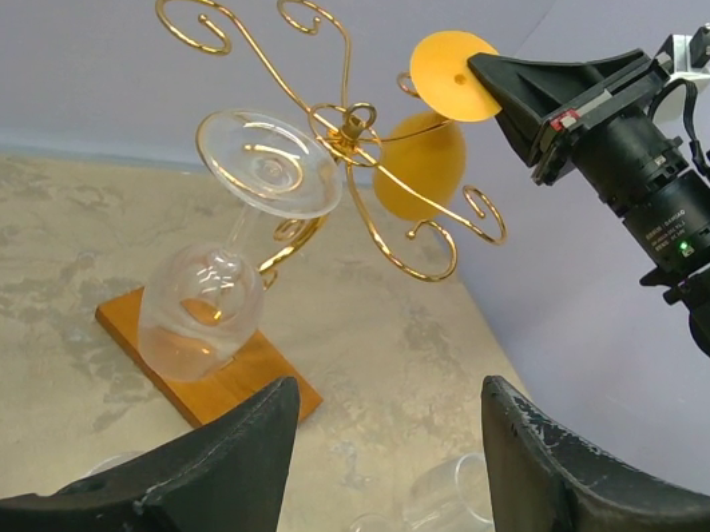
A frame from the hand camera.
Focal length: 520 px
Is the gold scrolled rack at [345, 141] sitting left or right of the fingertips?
left
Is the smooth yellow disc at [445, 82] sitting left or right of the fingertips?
right
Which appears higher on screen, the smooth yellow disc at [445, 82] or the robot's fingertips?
the smooth yellow disc at [445, 82]
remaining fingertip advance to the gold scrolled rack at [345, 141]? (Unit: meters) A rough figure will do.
0.22 m
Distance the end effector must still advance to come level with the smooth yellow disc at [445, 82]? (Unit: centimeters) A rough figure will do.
28 cm
